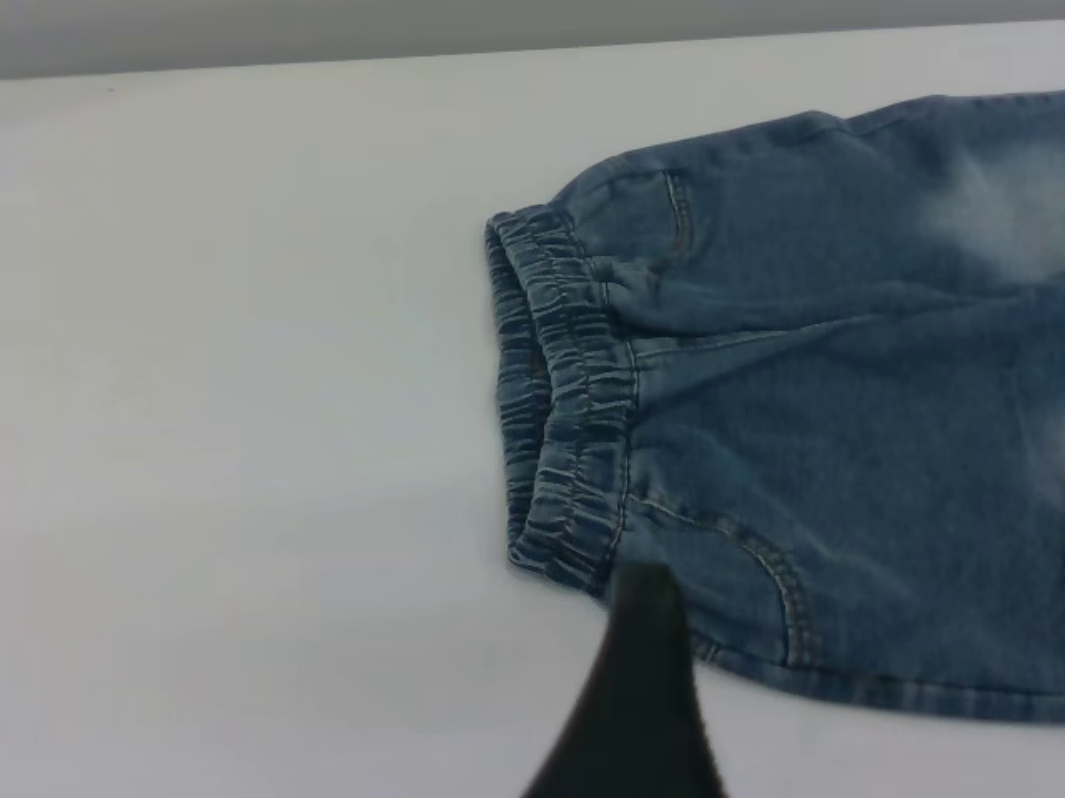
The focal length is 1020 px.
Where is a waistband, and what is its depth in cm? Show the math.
Pixel: (566, 418)
Opposite edges: (497, 405), (637, 395)
Size in the image = √((637 - 497)² + (405 - 395)²) = 140 px
Real size ≈ 7.1 cm
Depth = focal length × real size / size in the image = 1020 × 7.1 / 140 = 51.7 cm
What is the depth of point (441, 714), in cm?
43.2
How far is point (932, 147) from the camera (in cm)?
64.4
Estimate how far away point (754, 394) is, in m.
0.52
